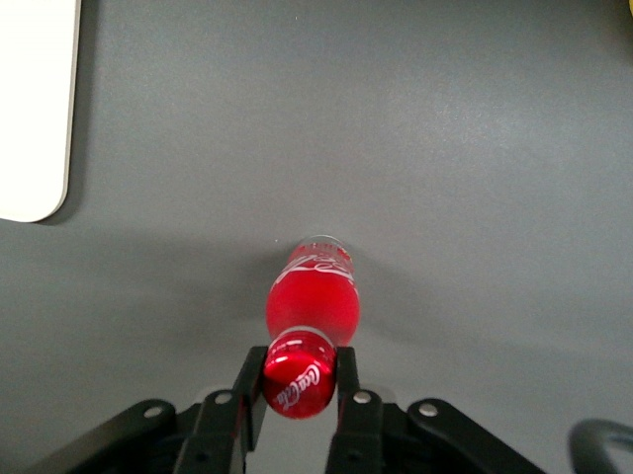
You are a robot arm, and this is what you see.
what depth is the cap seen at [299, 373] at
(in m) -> I'd say 0.129 m.
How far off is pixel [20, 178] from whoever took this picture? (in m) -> Depth: 0.304 m.
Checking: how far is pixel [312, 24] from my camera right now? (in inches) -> Depth: 11.3 in.
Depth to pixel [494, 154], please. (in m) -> That's 0.299 m.
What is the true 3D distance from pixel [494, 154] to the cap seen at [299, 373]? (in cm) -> Just about 24.9 cm.
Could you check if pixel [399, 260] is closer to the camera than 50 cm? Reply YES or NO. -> YES
